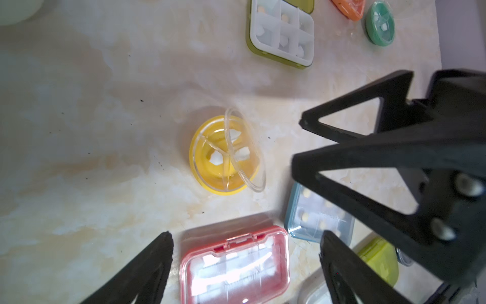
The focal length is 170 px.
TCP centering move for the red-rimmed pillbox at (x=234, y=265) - 10 millimeters left / 92 millimeters down
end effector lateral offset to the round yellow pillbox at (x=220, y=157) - 24 millimeters left
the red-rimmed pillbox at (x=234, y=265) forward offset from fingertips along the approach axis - 43 millimeters
